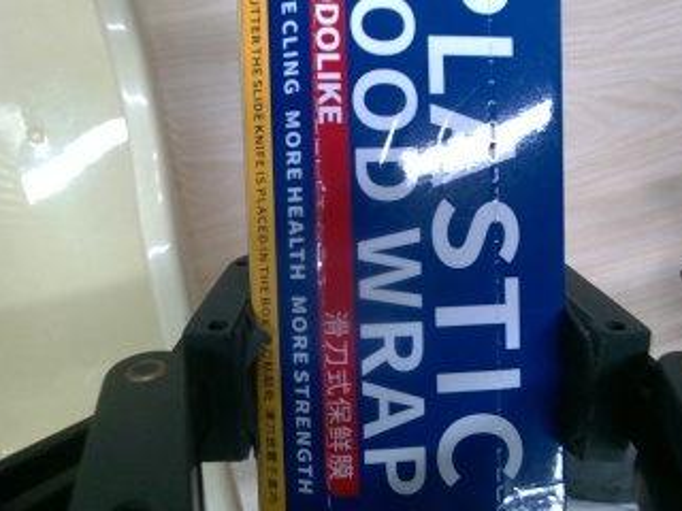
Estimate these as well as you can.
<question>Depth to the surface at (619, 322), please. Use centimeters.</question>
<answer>7.4 cm or so.</answer>
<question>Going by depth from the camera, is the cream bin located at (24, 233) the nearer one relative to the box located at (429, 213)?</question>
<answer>no</answer>
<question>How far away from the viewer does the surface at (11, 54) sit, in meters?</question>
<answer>Around 0.257 m.</answer>
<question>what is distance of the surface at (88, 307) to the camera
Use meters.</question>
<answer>Maybe 0.281 m.</answer>
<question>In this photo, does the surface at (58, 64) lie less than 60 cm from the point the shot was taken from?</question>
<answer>yes</answer>
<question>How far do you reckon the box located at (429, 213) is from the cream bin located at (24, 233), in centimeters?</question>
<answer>I get 27.5 cm.</answer>
